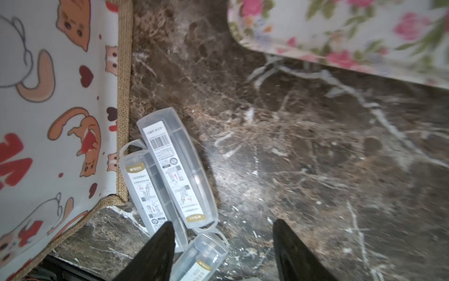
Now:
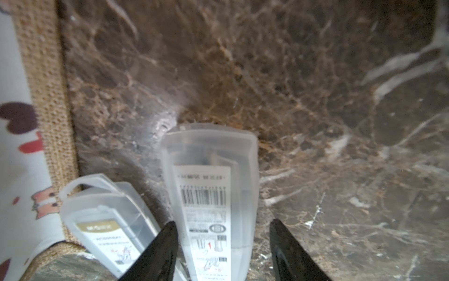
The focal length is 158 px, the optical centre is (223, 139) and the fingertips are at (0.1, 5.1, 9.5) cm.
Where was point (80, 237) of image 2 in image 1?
[125, 180]
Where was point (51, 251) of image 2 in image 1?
[108, 198]
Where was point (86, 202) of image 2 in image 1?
[131, 155]
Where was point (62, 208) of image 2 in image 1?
[120, 160]
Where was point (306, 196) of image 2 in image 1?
[245, 150]
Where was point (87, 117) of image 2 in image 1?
[135, 113]
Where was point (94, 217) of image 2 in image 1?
[134, 162]
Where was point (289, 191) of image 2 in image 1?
[234, 147]
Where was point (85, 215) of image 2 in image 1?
[130, 161]
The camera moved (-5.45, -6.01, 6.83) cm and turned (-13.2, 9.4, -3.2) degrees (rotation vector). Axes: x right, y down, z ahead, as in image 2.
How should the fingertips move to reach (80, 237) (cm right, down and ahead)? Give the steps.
Same point in image 1: (125, 180)
Lens distortion: small
Corrected for the turn = (125, 180) rotated by (13.2, -9.4, 3.2) degrees = (87, 139)
Shift in y = 139 - 237 = -98 px
Pixels from centre = 139 - 139 = 0 px
Depth = (focal length · move down - pixels from centre · move ahead) / shift = (158 · (-6.01) - 0 · 6.83) / (-98) = (-949.58 - 0) / (-98) = -949.58 / (-98) = 9.7 cm
Right of the camera ≈ -8.9 cm
Down from the camera ≈ 5.6 cm
From the fingertips = (right, down, depth) - fingertips = (-8.9, 5.6, 9.7) - (0.1, 5.1, 9.5) = (-9.0, 0.5, 0.2) cm
Would closing now pinch that exact spot? no
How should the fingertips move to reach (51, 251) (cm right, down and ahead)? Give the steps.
Same point in image 1: (108, 198)
Lens distortion: small
Corrected for the turn = (108, 198) rotated by (13.2, -9.4, 3.2) degrees = (69, 157)
Shift in y = 157 - 251 = -94 px
Pixels from centre = 157 - 139 = 18 px
Depth = (focal length · move down - pixels from centre · move ahead) / shift = (158 · (-6.01) - 18 · 6.83) / (-94) = (-949.58 - 122.94) / (-94) = -1072.52 / (-94) = 11.4 cm
Right of the camera ≈ -12.5 cm
Down from the camera ≈ 7.6 cm
From the fingertips = (right, down, depth) - fingertips = (-12.5, 7.6, 11.4) - (0.1, 5.1, 9.5) = (-12.6, 2.5, 1.9) cm
Would closing now pinch that exact spot? no
